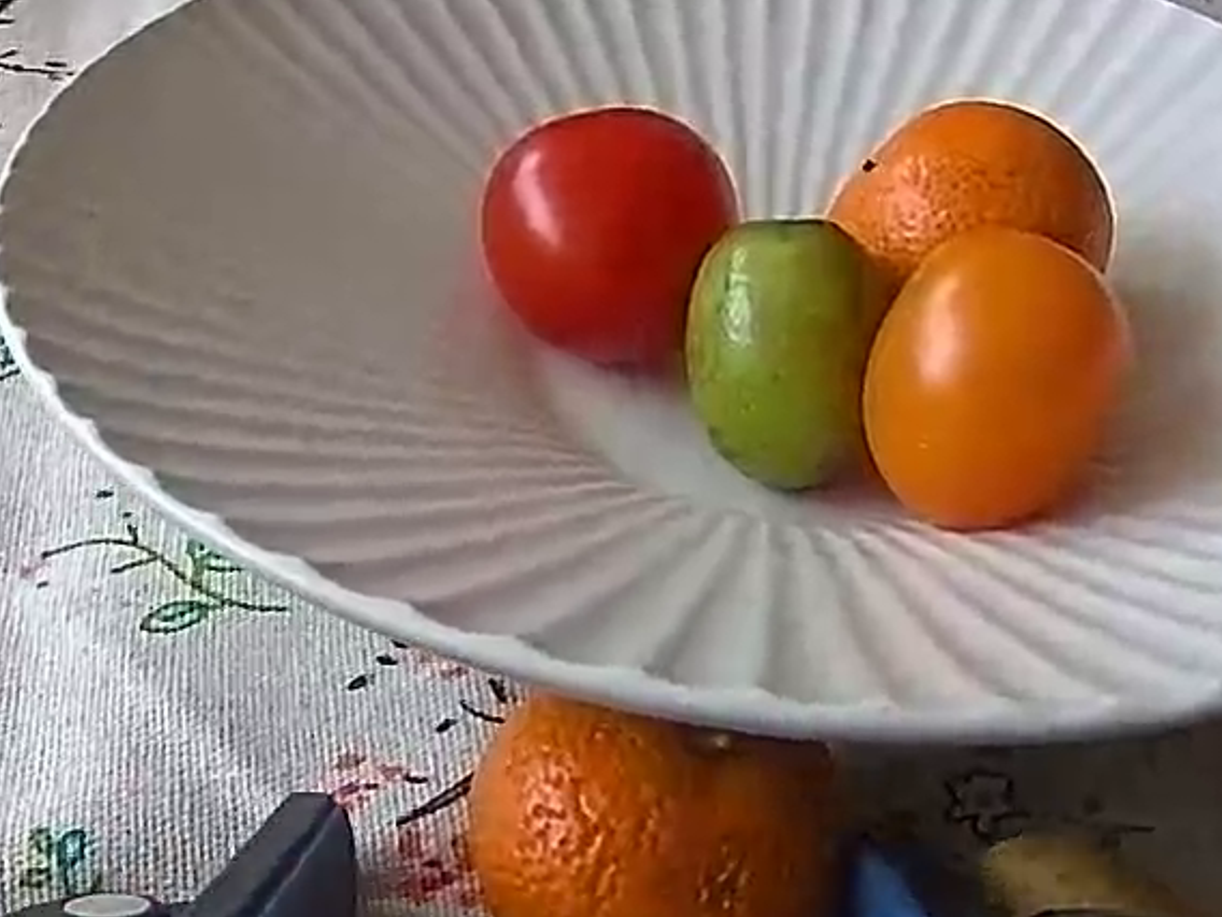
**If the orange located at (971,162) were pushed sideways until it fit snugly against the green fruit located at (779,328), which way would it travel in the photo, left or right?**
Left

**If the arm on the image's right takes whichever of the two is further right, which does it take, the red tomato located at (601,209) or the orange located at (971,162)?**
The orange

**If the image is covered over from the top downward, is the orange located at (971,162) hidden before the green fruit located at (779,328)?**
Yes

